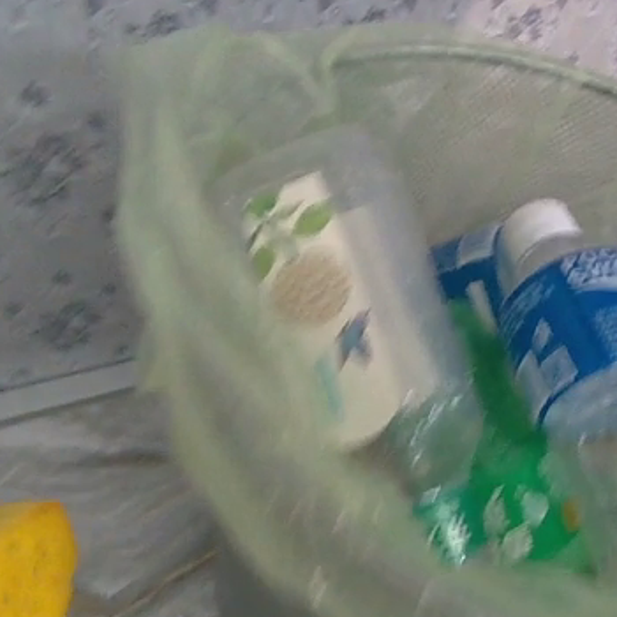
**Question:** Which horizontal direction in the frame leads the green bottle located at (496, 515) to the white leaf-printed label located at (337, 293)?
**Answer:** left

**Question:** With respect to the picture, does the white leaf-printed label located at (337, 293) head down or up to reach the green bottle located at (496, 515)?
**Answer:** down

